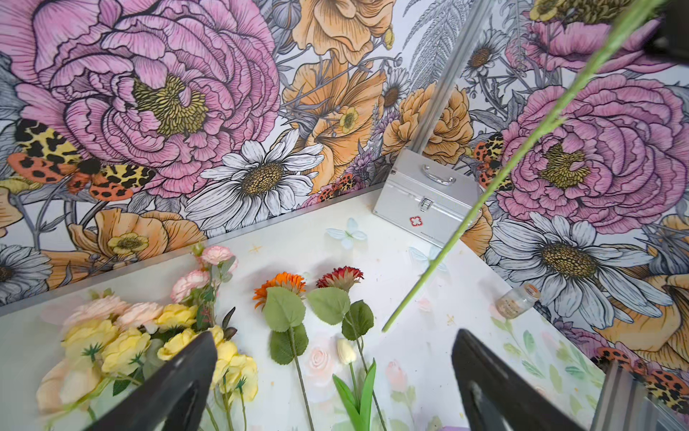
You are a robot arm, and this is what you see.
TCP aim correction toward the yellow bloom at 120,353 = Left 29.8 cm; down 22.9 cm.
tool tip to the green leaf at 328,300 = 43.1 cm.
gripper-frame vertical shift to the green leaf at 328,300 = Down 30.0 cm.
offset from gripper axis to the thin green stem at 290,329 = Left 8.6 cm; down 30.1 cm.
